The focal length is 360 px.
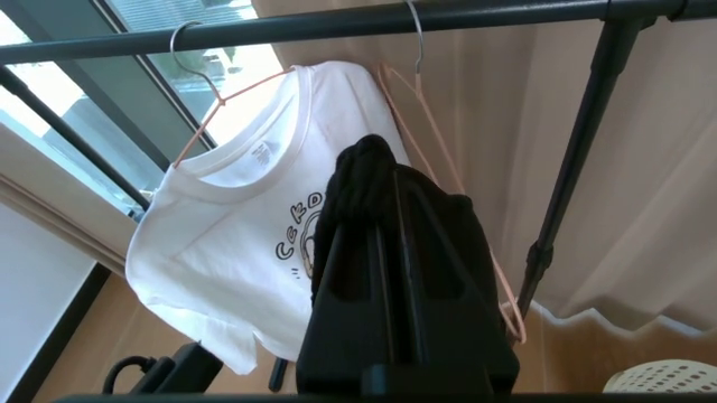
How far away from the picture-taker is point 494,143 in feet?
2.187

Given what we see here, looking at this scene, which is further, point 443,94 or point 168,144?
point 168,144

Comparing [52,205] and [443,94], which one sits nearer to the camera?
[443,94]

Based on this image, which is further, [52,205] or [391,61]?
[52,205]

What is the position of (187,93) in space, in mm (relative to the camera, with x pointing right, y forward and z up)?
(-505, 1106, 315)

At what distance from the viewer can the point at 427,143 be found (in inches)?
27.71

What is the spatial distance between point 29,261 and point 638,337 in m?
2.156

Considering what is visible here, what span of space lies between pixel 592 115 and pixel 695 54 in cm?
29.0

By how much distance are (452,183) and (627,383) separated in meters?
0.635

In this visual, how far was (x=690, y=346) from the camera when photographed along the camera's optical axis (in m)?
1.086

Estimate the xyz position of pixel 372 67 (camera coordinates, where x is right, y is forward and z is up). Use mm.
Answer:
(29, 555, 197)

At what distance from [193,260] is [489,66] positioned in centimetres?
50.6

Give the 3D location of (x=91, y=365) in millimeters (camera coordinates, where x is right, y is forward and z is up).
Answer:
(-1028, 1407, -664)

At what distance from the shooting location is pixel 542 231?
474 millimetres

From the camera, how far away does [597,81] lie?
0.281m

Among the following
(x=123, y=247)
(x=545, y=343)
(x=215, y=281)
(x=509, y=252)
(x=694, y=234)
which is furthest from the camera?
(x=123, y=247)

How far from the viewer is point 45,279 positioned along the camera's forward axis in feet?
4.676

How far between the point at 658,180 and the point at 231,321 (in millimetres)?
761

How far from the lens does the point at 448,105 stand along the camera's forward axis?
0.632m

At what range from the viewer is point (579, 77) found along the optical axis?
496 mm

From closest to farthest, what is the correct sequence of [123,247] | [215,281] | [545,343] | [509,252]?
[215,281]
[509,252]
[545,343]
[123,247]

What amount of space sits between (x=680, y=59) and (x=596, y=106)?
11.53 inches

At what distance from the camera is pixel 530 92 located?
1.771ft
